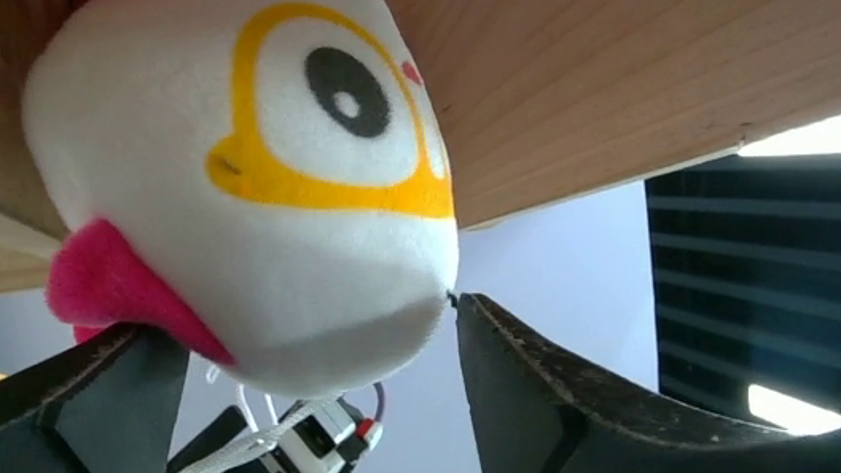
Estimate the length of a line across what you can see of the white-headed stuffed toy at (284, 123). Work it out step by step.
True size ≈ 8.4 cm
Edges: (24, 123), (435, 123)
Apparent size = 435 - 24 = 411 px
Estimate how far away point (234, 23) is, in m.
0.11
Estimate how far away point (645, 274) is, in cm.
94.7
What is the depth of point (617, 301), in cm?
93.7
